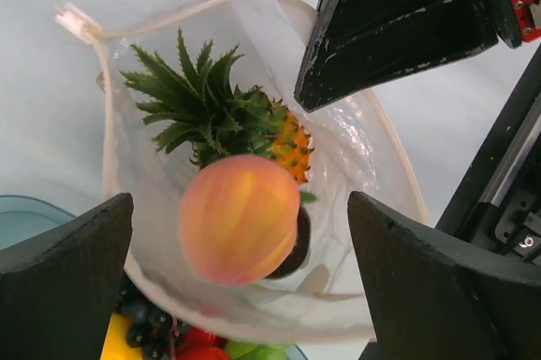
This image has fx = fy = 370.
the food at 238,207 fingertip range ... 33 millimeters
